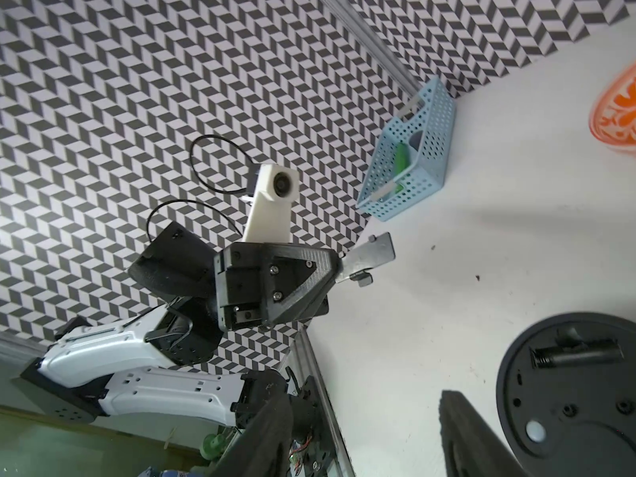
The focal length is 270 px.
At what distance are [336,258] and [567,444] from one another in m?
0.180

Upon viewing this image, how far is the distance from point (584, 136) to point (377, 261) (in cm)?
31.4

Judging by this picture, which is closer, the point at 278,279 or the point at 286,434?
the point at 286,434

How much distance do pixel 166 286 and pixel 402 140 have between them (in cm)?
60.6

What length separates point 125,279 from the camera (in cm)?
62.6

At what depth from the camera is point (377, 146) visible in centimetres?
67.7

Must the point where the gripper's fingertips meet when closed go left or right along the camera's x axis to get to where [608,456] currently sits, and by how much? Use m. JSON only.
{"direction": "right", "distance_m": 0.144}

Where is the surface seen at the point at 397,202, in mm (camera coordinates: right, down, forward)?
(166, -68, 530)

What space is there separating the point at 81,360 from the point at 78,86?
46.9 centimetres

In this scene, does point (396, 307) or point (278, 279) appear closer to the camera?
point (278, 279)

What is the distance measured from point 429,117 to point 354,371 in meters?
0.449

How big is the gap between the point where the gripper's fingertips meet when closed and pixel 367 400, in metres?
0.332

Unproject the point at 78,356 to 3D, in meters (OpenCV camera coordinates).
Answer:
(-0.296, 0.138, 0.363)

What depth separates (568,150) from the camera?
28.8 centimetres

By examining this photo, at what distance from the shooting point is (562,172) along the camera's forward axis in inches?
11.05

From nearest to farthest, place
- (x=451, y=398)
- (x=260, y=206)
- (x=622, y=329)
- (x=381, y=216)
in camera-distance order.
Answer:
(x=451, y=398) → (x=622, y=329) → (x=260, y=206) → (x=381, y=216)

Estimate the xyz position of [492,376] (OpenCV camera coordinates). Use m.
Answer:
(0.173, 0.128, 0.242)

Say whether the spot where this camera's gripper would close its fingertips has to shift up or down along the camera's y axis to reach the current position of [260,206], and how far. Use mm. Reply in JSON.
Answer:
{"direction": "up", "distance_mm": 83}

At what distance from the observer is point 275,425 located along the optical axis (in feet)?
0.250

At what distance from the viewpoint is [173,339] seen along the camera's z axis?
1.054ft

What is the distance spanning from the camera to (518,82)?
434 millimetres

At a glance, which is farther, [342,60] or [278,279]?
[342,60]

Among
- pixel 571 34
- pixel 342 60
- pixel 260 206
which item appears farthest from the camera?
pixel 342 60

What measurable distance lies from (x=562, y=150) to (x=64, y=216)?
2.767ft

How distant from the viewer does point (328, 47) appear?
64.1 centimetres

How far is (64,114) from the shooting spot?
0.560 metres

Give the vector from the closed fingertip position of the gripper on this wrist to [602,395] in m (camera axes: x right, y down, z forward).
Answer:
(0.157, 0.034, 0.048)
